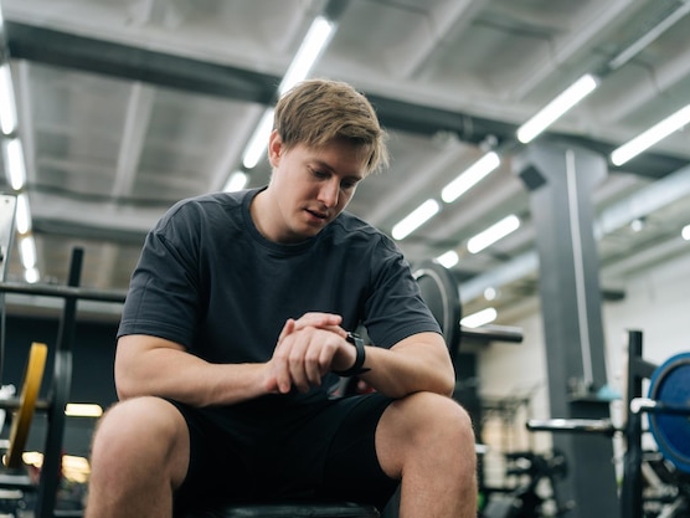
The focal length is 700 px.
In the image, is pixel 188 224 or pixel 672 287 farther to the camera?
pixel 672 287

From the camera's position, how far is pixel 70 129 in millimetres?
6192

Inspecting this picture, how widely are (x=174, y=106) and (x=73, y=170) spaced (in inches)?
73.0

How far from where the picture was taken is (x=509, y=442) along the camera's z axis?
431 inches

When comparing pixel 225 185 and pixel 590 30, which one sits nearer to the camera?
pixel 590 30

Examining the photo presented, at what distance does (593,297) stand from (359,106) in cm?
469

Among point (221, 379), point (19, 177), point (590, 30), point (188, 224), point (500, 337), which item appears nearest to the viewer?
point (221, 379)

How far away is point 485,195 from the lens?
24.5 feet

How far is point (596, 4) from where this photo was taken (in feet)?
14.7

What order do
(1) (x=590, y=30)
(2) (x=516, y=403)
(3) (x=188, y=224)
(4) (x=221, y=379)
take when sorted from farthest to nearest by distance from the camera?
(2) (x=516, y=403) > (1) (x=590, y=30) > (3) (x=188, y=224) > (4) (x=221, y=379)

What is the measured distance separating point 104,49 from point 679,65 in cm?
400

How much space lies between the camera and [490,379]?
1236 cm

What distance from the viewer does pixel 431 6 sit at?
4566 millimetres

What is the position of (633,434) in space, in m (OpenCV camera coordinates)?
(0.94, 0.57, 2.27)

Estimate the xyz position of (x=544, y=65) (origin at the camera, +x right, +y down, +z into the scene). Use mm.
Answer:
(1439, -1398, 5052)

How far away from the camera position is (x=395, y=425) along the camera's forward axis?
1040mm

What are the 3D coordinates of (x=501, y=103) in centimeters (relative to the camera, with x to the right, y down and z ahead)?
(122, -121, 545)

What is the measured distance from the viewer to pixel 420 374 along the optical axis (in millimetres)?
1058

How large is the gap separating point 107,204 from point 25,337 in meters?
3.83

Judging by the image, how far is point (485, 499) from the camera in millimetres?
5962

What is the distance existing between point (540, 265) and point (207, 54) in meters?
3.04

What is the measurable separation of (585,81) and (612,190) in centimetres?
310

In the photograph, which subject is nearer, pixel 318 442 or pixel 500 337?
pixel 318 442
